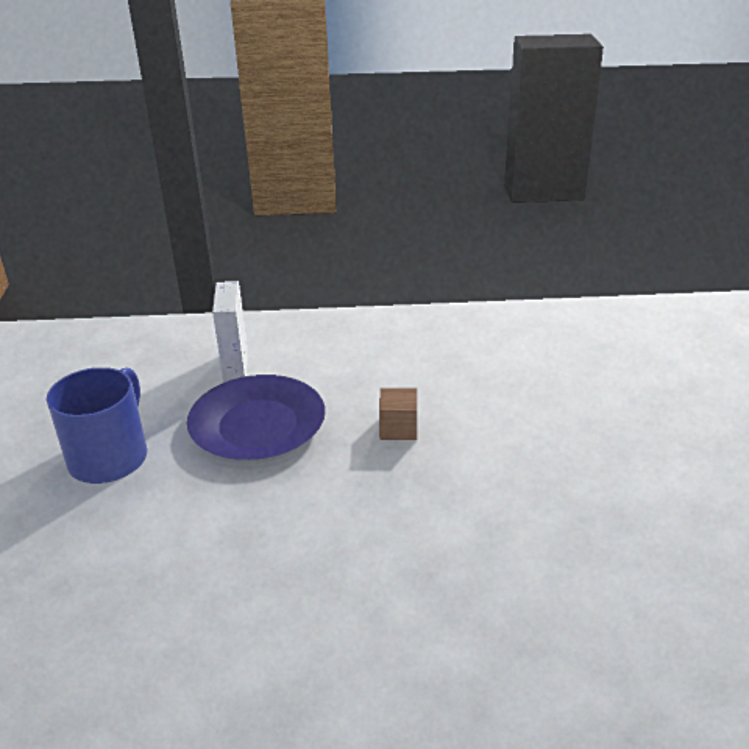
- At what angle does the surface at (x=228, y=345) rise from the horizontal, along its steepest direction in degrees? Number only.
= 90
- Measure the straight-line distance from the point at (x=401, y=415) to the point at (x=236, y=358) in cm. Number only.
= 23.8
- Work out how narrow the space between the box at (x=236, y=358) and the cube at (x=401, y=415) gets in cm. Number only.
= 18.8
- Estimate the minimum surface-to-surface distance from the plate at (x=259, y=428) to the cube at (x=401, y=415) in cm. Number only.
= 6.5
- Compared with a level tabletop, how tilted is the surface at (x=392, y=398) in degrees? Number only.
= 0
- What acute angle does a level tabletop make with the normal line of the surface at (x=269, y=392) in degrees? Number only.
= 68
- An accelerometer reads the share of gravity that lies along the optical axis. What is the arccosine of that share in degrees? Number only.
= 54
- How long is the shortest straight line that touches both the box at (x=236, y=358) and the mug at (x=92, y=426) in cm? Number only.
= 10.5
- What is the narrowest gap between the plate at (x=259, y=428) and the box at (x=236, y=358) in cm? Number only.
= 0.8
